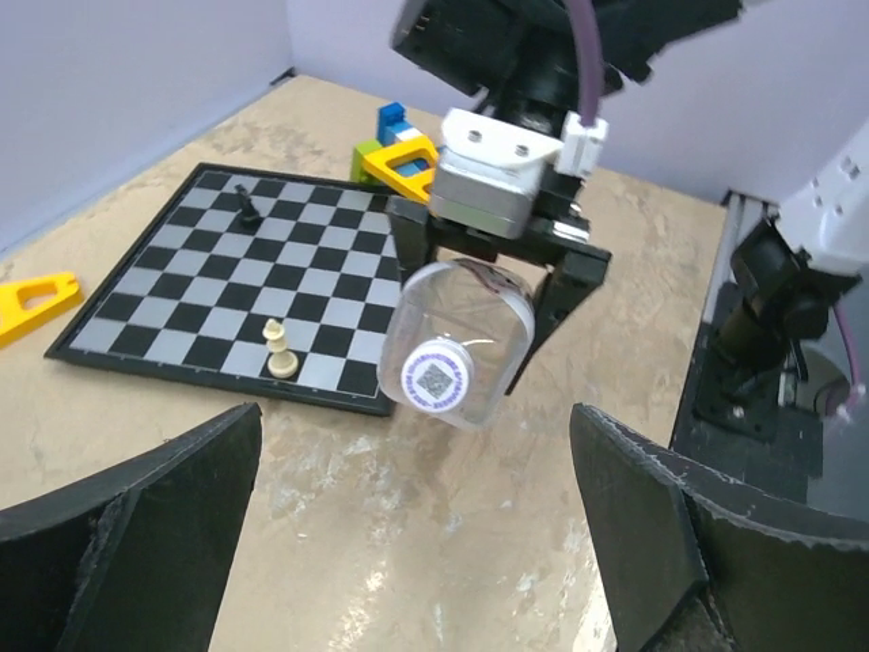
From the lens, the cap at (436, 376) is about twenty-two centimetres away.
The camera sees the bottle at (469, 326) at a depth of twenty-six centimetres.
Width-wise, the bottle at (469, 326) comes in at seven centimetres.
